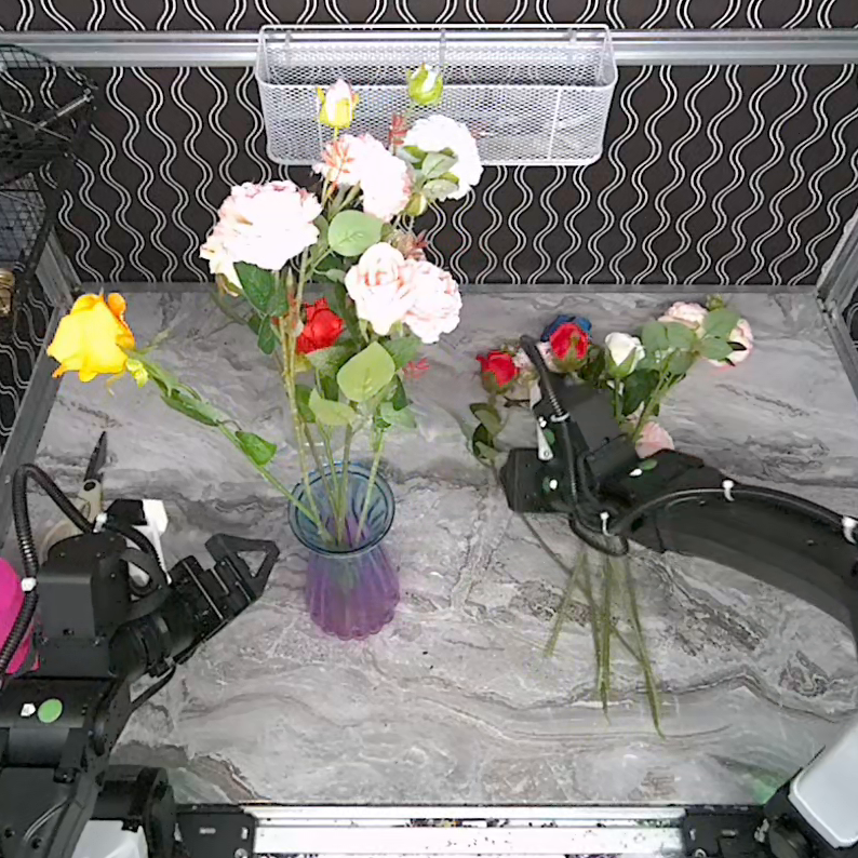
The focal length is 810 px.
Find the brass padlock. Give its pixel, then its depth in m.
(1, 279), 0.834 m
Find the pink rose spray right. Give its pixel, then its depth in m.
(712, 329), 1.066 m
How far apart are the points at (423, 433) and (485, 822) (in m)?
0.46
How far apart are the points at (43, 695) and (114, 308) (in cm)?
28.8
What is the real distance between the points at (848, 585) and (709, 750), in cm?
41.7
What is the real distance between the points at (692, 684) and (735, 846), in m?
0.15
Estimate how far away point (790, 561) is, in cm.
53.6
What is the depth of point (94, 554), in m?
0.60
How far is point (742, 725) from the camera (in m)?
0.84
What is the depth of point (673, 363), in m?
1.07
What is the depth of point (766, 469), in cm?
102.8
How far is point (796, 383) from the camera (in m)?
1.11
